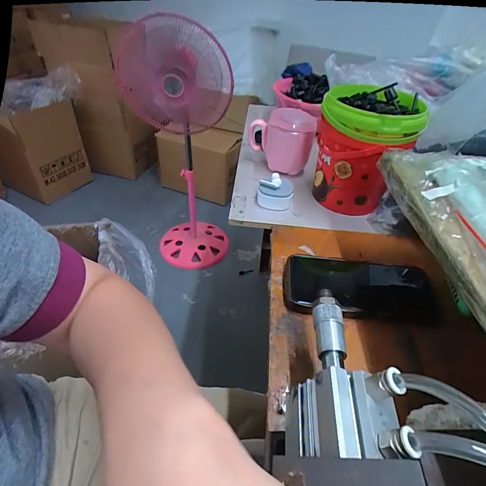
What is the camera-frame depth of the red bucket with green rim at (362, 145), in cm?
47.2
